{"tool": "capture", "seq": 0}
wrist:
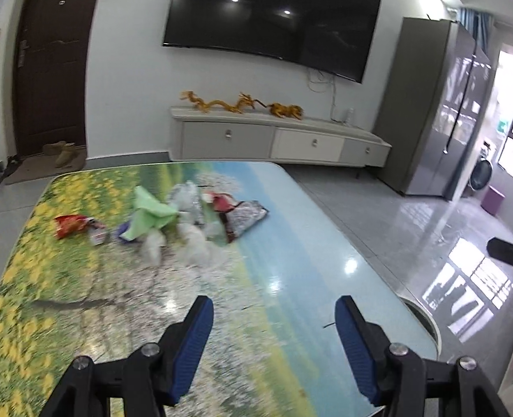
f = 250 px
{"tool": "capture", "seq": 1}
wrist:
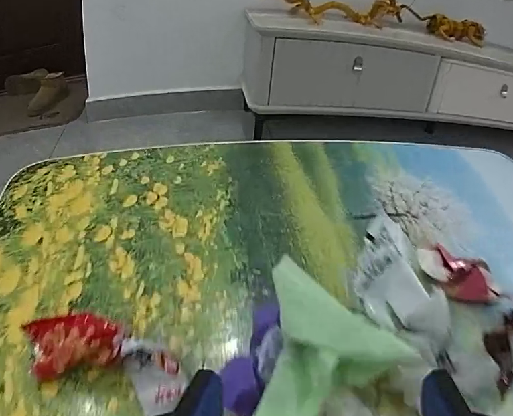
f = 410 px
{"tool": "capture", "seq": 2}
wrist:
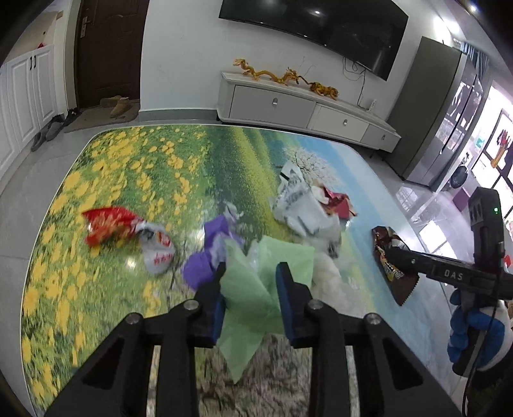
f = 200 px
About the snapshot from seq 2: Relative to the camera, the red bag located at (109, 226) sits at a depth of 140 millimeters.
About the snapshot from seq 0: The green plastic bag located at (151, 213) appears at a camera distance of 319 millimeters.
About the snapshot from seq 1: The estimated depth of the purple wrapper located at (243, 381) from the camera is 189 millimeters.
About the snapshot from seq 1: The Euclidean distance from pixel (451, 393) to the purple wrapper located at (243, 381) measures 124 millimeters.
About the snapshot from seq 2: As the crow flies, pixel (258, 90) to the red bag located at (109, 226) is 1185 millimeters.
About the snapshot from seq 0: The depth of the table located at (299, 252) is 375 millimeters.
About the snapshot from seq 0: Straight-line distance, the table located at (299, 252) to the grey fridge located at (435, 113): 2008 millimeters.
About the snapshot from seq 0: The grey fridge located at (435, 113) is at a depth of 1563 millimeters.
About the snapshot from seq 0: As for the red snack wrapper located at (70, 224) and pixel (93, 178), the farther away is pixel (93, 178).
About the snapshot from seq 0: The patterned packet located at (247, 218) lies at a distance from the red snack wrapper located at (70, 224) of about 285 millimeters.
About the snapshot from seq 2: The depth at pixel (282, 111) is 1174 millimeters.
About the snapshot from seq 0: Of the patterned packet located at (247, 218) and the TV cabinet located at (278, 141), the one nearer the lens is the patterned packet.
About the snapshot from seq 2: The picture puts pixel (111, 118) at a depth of 1185 millimeters.
